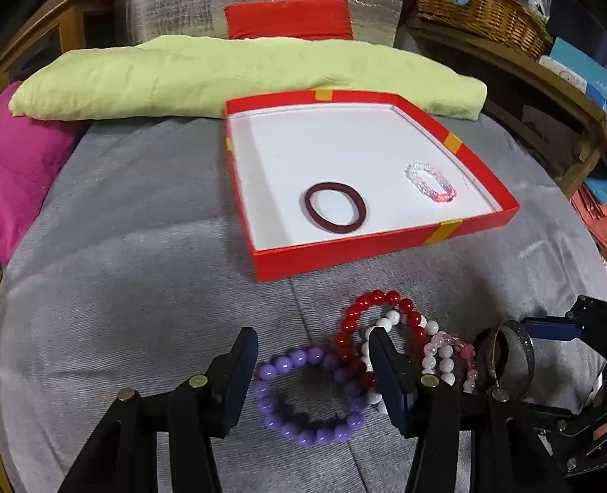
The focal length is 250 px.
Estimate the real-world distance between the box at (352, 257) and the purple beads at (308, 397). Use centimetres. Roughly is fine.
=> 9cm
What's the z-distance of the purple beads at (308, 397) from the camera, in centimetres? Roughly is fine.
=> 12cm
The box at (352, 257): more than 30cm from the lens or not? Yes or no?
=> no
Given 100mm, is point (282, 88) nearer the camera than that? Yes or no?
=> no
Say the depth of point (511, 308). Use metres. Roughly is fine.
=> 0.15m
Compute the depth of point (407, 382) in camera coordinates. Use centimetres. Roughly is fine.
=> 7cm
